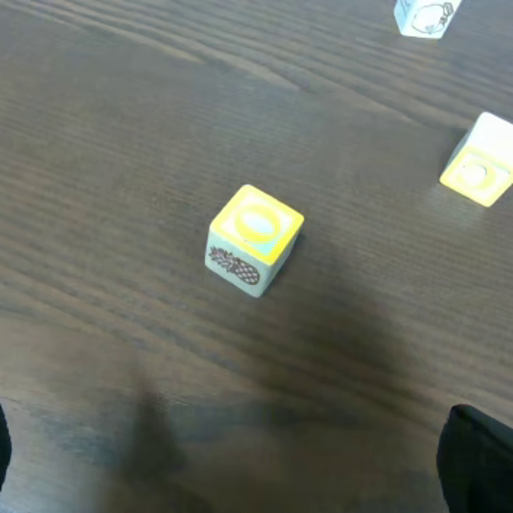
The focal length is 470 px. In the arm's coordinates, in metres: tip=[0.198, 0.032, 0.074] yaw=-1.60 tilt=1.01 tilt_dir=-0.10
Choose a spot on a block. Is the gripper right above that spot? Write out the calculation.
Block: at (256, 224)
Where the gripper would land: (190, 481)
Offset right in the image ~ 0.021 m
Offset up in the image ~ 0.092 m
Image right, in the arm's axes = (cos(yaw), sin(yaw)) = (cos(-1.60), sin(-1.60)) = (-0.029, -1.000)
Image up, in the arm's axes = (-sin(yaw), cos(yaw)) = (1.000, -0.029)
Move = offset right * image right + offset up * image up = 0.021 * (-0.029, -1.000) + 0.092 * (1.000, -0.029) = (0.091, -0.024) m
Goal = tip + move = (0.198, 0.032) + (0.091, -0.024) = (0.289, 0.008) m
Length of the move = sqrt(0.091**2 + (-0.024)**2) = 0.094 m
Lined up (within 0.02 m)? 0.094 >= 0.02, so no
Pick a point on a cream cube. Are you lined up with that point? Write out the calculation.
Cream cube: at (430, 22)
Where the gripper would land: (190, 481)
Offset right in the image ~ 0.149 m
Offset up in the image ~ 0.280 m
Image right, in the arm's axes = (cos(yaw), sin(yaw)) = (cos(-1.60), sin(-1.60)) = (-0.029, -1.000)
Image up, in the arm's axes = (-sin(yaw), cos(yaw)) = (1.000, -0.029)
Move = offset right * image right + offset up * image up = 0.149 * (-0.029, -1.000) + 0.280 * (1.000, -0.029) = (0.276, -0.157) m
Goal = tip + move = (0.198, 0.032) + (0.276, -0.157) = (0.474, -0.125) m
Length of the move = sqrt(0.276**2 + (-0.157)**2) = 0.318 m
Lined up (within 0.02 m)? 0.318 >= 0.02, so no
